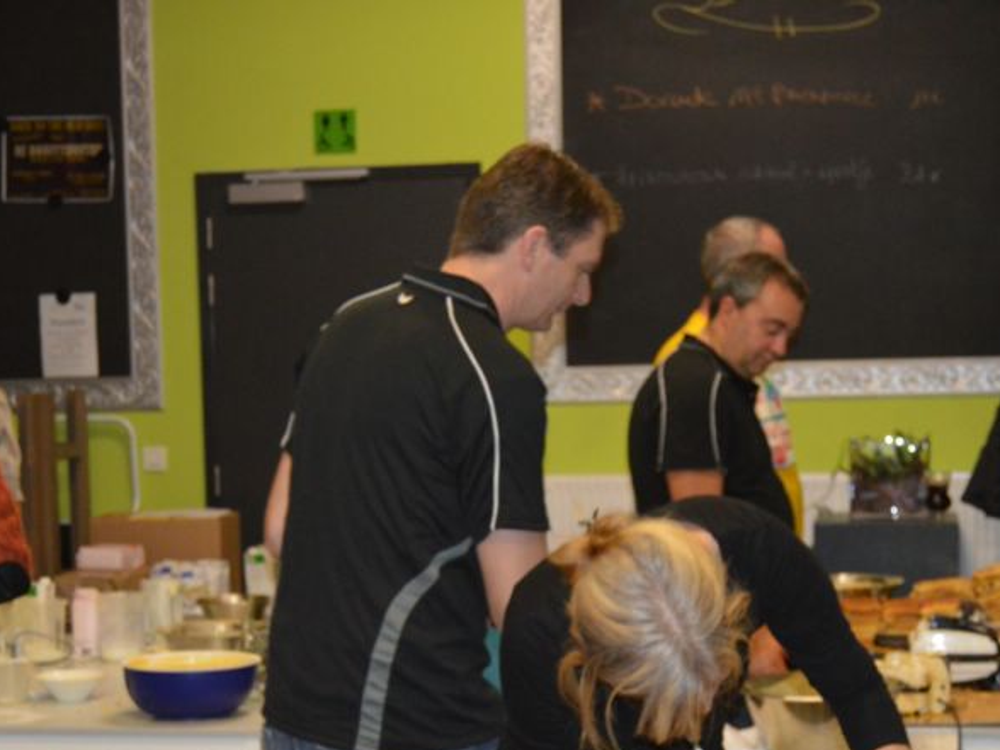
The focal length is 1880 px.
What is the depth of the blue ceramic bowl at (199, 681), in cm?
381.6
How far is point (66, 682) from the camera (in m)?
4.031
